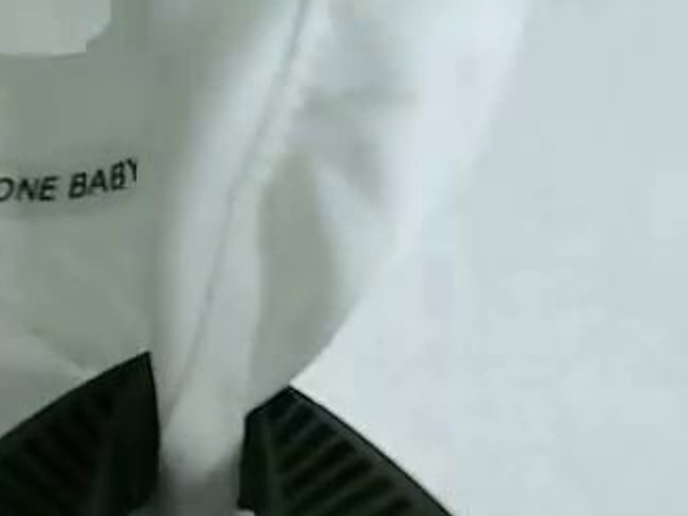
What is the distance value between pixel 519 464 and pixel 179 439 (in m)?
0.150

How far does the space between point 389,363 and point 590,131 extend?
75 millimetres

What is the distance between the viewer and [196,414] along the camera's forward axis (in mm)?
106

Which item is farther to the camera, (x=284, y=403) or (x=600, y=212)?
(x=600, y=212)

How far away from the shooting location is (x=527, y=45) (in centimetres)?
23.5

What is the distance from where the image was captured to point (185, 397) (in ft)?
0.348

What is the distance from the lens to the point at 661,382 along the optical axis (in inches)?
9.57

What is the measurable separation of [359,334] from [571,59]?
0.084m

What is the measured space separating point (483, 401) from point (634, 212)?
5.9 centimetres

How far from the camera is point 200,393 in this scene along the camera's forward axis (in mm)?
106

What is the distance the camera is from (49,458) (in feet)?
0.290

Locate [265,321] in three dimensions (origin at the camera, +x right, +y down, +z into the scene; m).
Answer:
(-0.009, 0.007, 0.109)

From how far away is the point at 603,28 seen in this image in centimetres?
23.6

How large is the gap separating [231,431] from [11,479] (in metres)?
0.029

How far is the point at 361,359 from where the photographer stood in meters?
0.234

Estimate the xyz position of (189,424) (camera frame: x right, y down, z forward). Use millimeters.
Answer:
(-17, 19, 106)

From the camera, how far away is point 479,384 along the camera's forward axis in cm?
23.8

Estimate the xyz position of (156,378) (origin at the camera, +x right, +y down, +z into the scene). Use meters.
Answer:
(-0.021, 0.014, 0.107)

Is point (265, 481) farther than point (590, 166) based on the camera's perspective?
No

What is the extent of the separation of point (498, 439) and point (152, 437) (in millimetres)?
150
